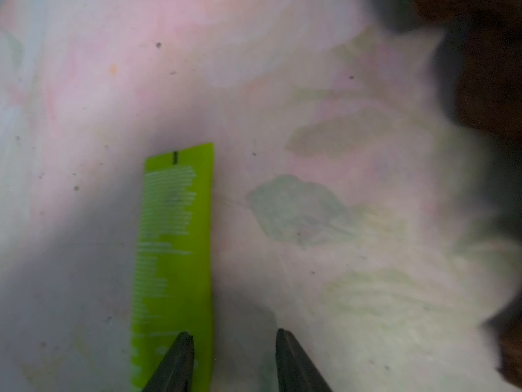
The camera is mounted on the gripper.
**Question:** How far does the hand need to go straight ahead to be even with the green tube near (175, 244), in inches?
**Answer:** About 0.7in.

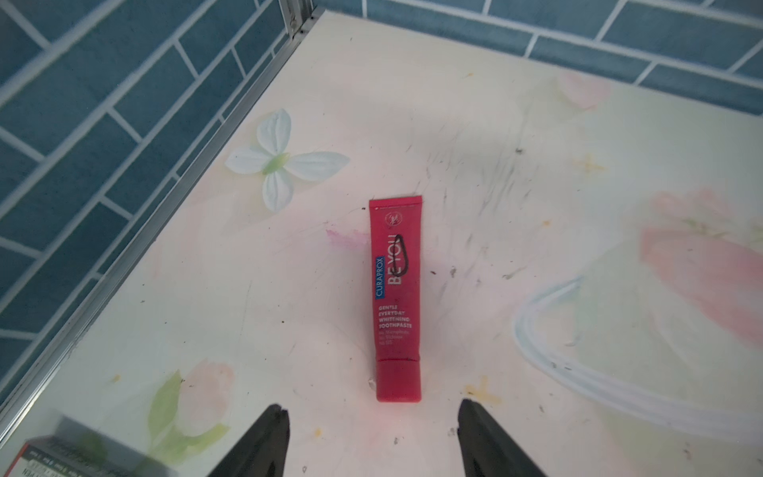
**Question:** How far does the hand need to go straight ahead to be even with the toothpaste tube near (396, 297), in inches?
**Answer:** About 3.8in.

